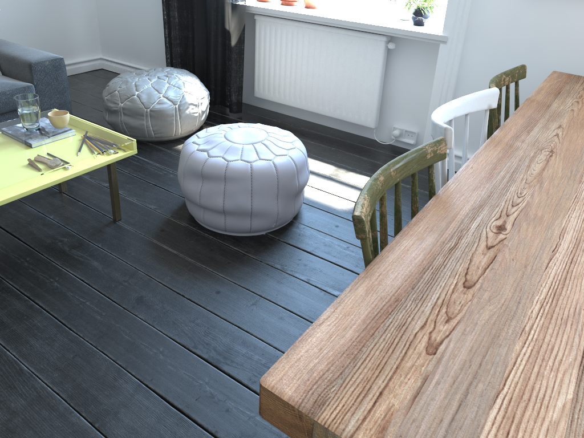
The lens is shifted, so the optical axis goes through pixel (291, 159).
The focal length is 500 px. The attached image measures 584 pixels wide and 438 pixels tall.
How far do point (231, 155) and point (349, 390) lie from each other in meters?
1.57

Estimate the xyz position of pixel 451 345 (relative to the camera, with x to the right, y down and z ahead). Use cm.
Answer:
(23, 27, 74)

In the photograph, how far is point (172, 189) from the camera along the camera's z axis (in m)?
2.60

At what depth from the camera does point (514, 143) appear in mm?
1481

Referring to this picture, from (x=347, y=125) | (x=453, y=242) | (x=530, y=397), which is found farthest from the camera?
(x=347, y=125)

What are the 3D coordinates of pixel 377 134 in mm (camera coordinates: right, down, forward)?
(568, -165, 3346)

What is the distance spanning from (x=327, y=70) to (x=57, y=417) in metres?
2.47

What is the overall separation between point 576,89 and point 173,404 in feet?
6.28

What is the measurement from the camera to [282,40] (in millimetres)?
3432

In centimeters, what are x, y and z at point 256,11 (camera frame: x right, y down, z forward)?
(-24, -100, 342)

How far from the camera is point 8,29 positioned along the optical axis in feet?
12.7

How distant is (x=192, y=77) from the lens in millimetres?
3327

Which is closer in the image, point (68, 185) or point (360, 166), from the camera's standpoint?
point (68, 185)

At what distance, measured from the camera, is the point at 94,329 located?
1695 mm

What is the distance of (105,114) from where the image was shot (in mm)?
3185

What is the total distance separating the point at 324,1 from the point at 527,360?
10.8 feet

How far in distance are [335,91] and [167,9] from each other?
145cm

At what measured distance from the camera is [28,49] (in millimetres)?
3146

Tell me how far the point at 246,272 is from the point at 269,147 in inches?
21.9

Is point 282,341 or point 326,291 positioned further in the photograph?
point 326,291

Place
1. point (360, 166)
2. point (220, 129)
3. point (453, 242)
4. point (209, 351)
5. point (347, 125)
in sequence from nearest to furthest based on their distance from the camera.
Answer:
point (453, 242)
point (209, 351)
point (220, 129)
point (360, 166)
point (347, 125)

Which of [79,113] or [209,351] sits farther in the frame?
[79,113]

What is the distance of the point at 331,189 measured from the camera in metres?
2.70
